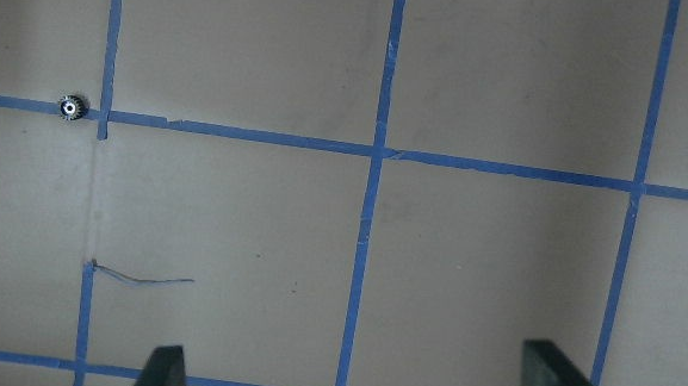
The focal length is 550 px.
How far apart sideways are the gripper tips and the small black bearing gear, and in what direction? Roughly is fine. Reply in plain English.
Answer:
0.22m left to line up with the small black bearing gear.
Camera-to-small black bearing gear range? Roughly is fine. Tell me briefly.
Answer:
About 0.49m.
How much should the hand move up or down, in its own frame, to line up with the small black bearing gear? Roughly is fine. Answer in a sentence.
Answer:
Offset is 0.07m up.
